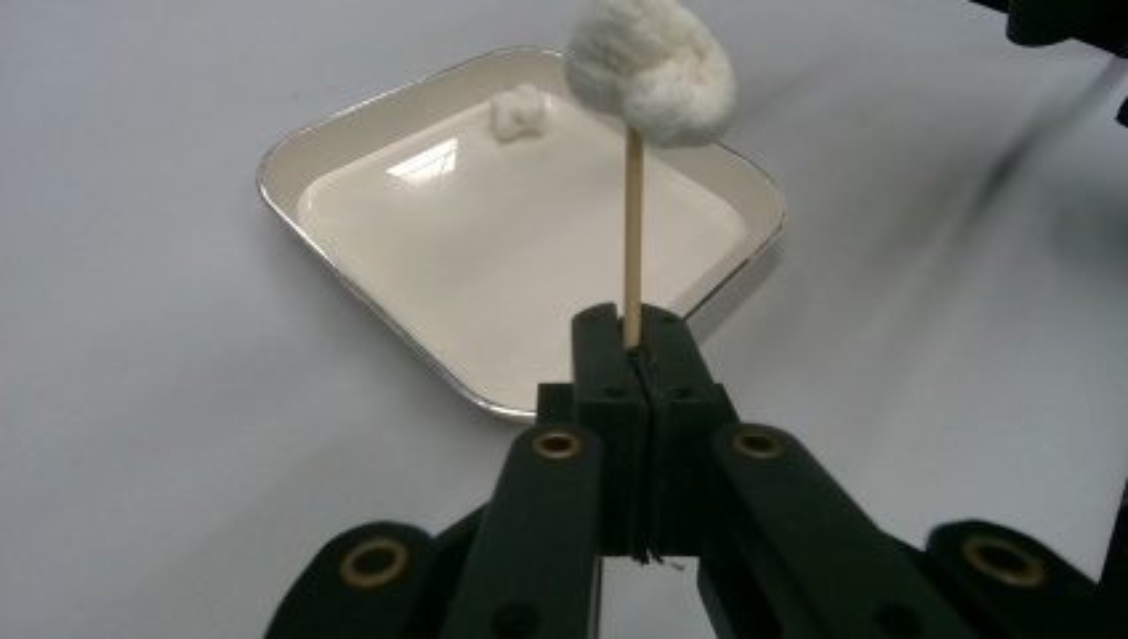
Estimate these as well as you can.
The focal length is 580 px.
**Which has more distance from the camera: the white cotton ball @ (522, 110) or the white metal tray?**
The white cotton ball is further away.

